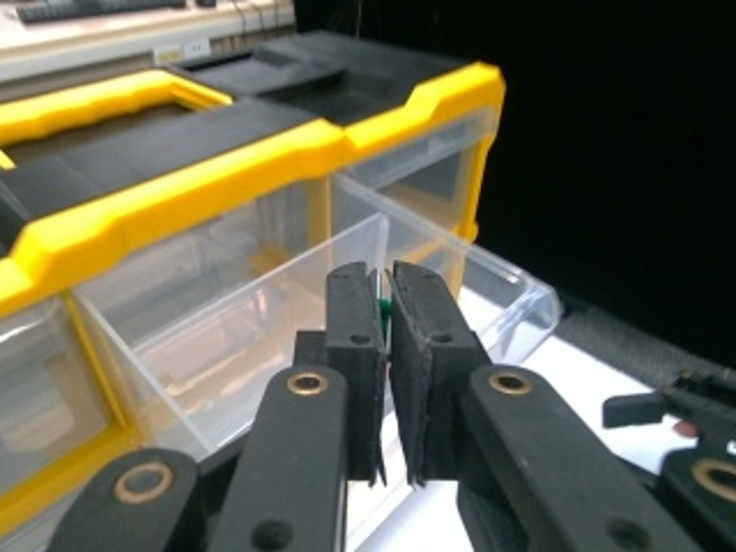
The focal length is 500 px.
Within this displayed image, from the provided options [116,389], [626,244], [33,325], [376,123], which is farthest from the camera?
[626,244]

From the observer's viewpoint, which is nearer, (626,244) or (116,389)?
(116,389)

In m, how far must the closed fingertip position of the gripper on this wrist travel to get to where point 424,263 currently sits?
0.100

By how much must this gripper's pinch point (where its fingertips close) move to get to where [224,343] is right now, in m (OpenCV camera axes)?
(-0.053, 0.017, 0.063)

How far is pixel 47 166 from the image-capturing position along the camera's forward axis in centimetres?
18.3

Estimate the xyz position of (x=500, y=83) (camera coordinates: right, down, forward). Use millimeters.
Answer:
(76, -112, 297)

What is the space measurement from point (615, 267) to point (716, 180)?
0.767ft

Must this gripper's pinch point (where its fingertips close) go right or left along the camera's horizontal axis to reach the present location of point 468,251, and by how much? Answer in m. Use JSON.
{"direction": "right", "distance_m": 0.037}

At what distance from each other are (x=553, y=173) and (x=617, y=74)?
205 mm

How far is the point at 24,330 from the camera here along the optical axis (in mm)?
149

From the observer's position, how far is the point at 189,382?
174 millimetres

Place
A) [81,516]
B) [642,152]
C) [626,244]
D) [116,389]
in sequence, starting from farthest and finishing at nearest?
[626,244] → [642,152] → [116,389] → [81,516]

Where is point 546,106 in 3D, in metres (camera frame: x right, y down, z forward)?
(0.320, -0.305, 0.927)

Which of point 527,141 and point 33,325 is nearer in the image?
point 33,325

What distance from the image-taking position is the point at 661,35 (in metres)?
0.751

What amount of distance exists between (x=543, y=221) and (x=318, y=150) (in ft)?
2.999

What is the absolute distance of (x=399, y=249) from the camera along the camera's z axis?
0.218 metres

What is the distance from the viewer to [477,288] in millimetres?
196

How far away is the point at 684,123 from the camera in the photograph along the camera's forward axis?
0.784m

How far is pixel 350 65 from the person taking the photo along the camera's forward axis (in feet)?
0.975

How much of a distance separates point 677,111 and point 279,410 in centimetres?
90.0

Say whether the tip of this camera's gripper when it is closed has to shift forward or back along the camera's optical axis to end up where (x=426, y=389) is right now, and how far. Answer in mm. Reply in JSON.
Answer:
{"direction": "back", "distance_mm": 34}

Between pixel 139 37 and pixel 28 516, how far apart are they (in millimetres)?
1273

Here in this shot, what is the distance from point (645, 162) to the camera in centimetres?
85.2

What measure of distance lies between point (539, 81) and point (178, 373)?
3.006 ft

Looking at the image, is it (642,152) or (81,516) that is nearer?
(81,516)

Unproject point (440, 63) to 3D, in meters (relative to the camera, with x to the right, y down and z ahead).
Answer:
(0.043, -0.128, 0.304)
